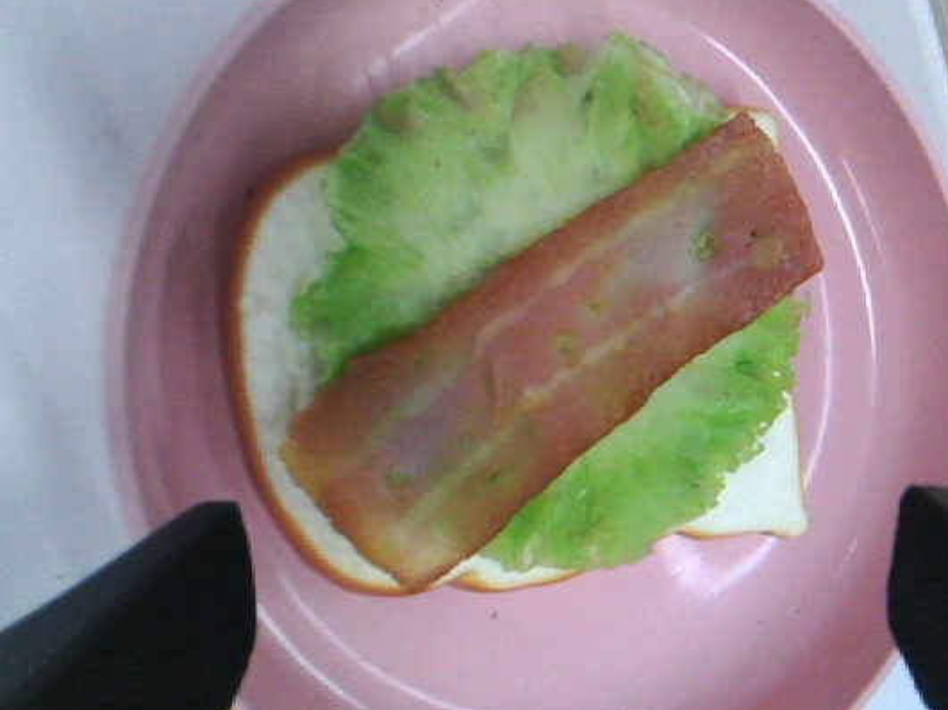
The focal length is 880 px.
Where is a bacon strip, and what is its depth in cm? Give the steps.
Pixel: (450, 425)
Opposite edges: (335, 520), (779, 156)
Apparent span = sqrt((779 - 335)^2 + (520 - 156)^2) = 574 px
Real span ≈ 12.6 cm
Depth = focal length * real span / apparent span = 880 * 12.6 / 574 = 19.3 cm
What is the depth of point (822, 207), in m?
0.242
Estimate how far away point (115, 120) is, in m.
0.182
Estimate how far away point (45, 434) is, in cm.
17.9
